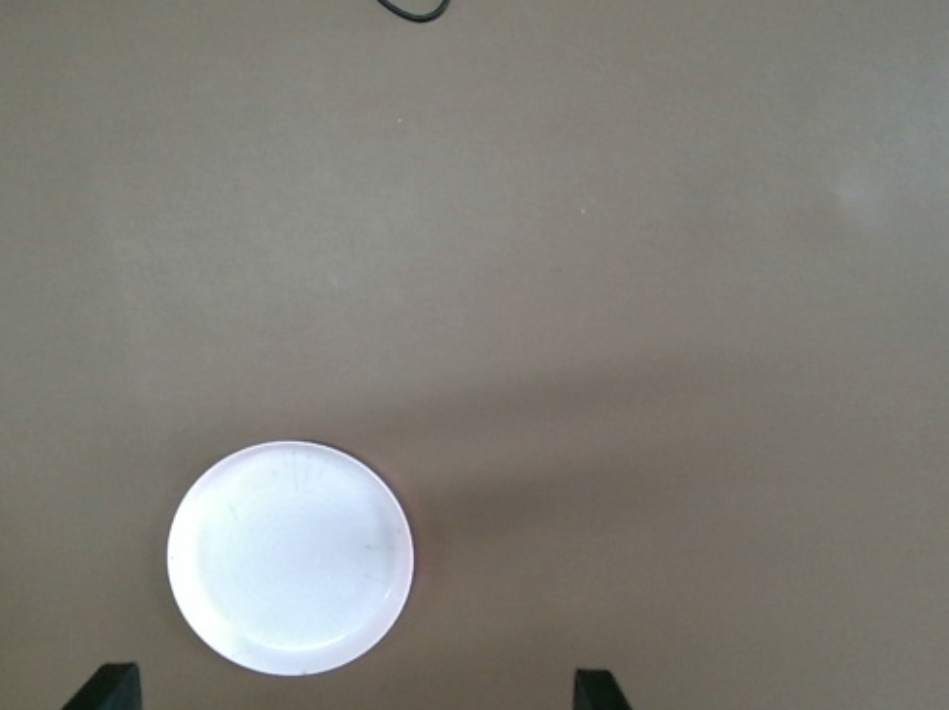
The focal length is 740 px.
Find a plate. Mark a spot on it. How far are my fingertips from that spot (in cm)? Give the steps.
Where the fingertips would meet: at (365, 686), depth ≈ 16.4 cm
Plate: at (288, 537), depth ≈ 57.0 cm
Ahead = object depth − fingertip depth = 57.0 − 16.4 = 40.6 cm
Right of the fingertips ≈ -8.6 cm
Down from the fingertips ≈ 3.3 cm
Distance = √(ahead² + right² + down²) = √(40.6² + (-8.6)² + 3.3²) = 41.6 cm
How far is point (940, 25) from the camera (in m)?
0.546
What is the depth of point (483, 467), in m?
0.573
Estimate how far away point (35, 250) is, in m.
0.535
